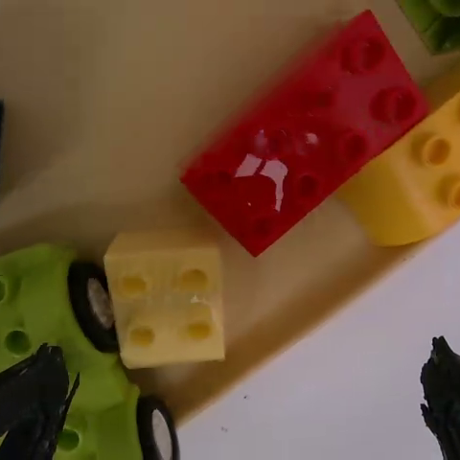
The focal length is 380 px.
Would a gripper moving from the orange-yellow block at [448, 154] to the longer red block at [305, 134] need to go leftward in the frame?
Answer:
Yes
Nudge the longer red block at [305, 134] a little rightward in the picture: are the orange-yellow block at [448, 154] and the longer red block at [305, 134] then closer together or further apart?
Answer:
Closer together
